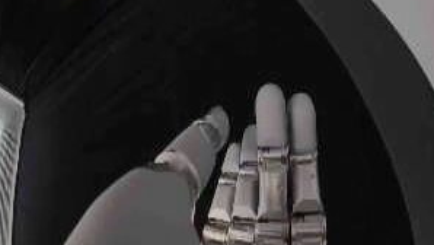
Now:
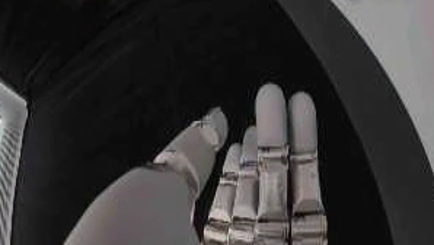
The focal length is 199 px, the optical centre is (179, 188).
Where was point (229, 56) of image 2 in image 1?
[226, 41]
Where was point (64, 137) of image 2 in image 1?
[62, 136]
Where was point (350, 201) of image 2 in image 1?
[357, 187]
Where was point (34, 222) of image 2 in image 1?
[34, 223]
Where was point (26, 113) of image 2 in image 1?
[24, 113]
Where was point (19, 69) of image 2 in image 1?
[15, 70]
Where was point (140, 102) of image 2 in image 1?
[136, 95]
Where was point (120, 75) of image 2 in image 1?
[115, 68]
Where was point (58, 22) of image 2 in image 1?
[53, 20]
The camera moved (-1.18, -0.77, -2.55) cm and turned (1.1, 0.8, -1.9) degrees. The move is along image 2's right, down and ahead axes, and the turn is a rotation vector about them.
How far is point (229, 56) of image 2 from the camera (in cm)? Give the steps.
Same point in image 1: (226, 41)
Lens distortion: too large to triangulate
Estimated depth ≈ 64.4 cm
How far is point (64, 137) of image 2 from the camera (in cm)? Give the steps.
Same point in image 1: (62, 136)
Lens distortion: too large to triangulate
Estimated depth ≈ 106.2 cm
